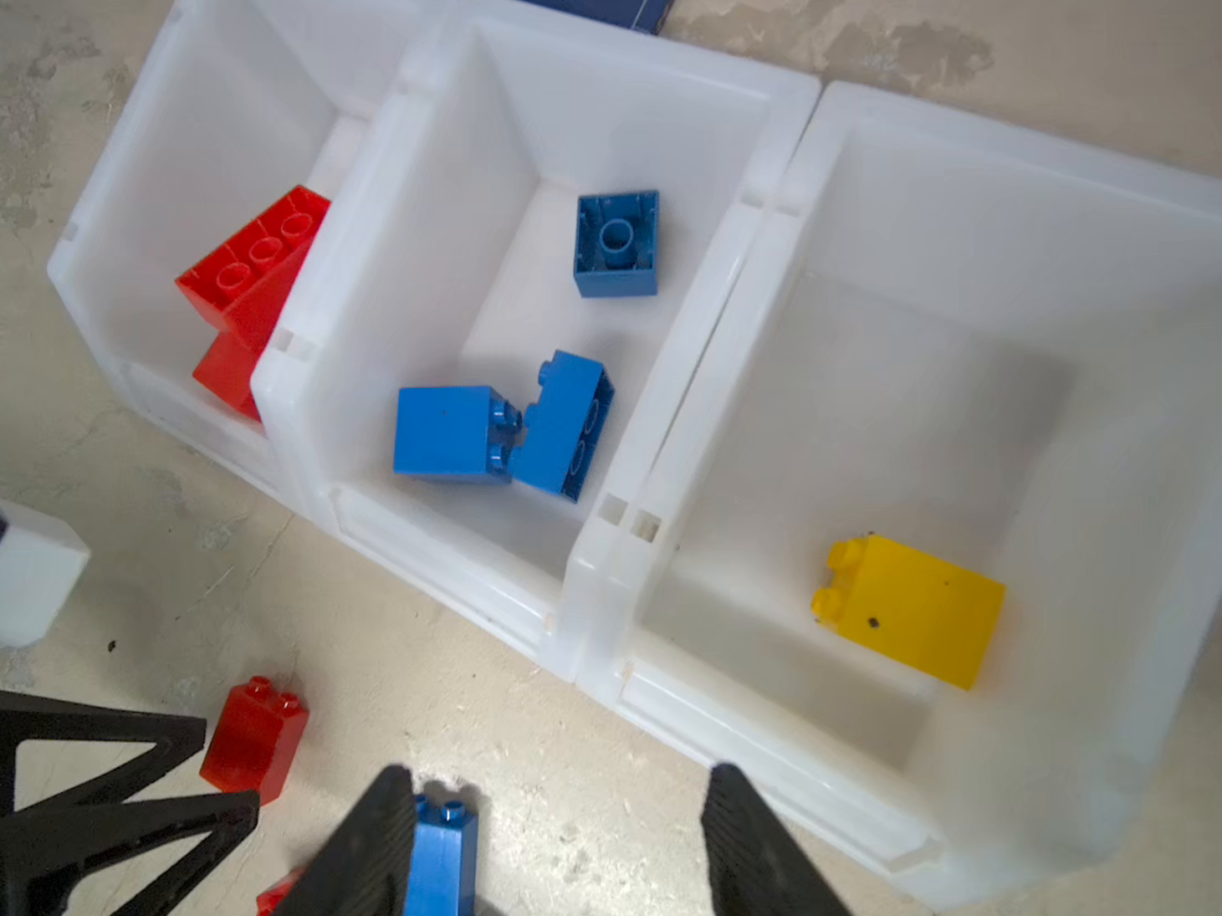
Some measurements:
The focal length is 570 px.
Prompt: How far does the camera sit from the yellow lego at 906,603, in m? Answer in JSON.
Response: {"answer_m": 0.171}

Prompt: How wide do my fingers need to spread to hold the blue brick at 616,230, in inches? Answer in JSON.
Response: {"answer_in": 1.3}

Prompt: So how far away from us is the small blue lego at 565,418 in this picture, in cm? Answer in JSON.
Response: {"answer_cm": 20.6}

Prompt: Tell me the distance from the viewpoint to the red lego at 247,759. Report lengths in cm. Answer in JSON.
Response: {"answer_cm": 24.0}

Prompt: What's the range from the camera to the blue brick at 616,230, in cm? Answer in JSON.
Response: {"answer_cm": 22.3}

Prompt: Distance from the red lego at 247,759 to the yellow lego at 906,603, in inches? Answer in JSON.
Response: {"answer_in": 10.2}

